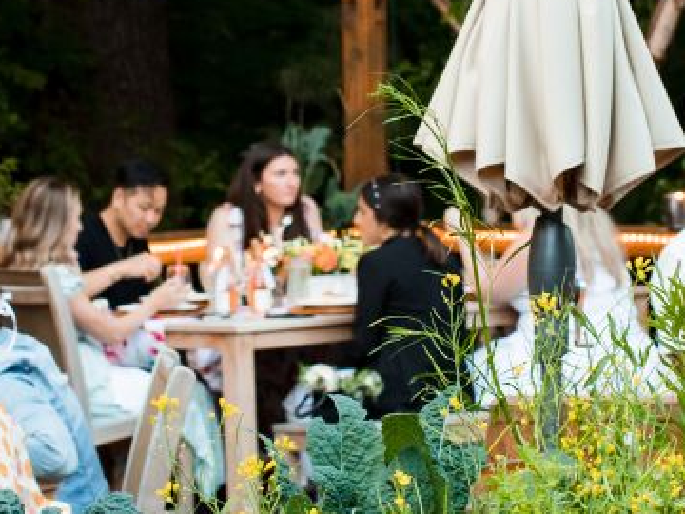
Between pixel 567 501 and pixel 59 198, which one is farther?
pixel 59 198

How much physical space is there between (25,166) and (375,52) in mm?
5391

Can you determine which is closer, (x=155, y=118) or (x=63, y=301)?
(x=63, y=301)

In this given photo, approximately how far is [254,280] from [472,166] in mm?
3003

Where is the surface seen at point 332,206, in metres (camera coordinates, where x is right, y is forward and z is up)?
(-0.06, 11.82, 0.28)

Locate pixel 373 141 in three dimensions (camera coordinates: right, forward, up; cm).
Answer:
(17, 1168, 62)

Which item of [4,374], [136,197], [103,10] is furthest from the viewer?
[103,10]

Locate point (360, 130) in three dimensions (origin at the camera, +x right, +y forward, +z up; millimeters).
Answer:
(99, 11737, 690)

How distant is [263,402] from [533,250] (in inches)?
164

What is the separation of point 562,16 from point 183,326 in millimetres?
2951

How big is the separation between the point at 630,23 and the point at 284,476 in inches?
103

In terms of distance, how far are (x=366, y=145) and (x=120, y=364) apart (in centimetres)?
390

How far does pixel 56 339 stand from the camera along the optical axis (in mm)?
7409

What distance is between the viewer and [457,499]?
2663mm

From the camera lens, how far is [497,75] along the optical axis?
4975mm

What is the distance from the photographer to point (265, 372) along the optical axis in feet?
29.9

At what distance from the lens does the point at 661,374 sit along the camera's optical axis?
271 cm

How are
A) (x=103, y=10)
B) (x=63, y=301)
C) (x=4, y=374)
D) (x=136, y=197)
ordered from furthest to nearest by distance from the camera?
(x=103, y=10)
(x=136, y=197)
(x=63, y=301)
(x=4, y=374)

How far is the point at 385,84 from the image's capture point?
2.82 meters

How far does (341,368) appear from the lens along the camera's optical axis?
812cm

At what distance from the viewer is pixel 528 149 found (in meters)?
4.97

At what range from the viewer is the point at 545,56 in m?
4.90

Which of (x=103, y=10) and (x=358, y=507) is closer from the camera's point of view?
(x=358, y=507)
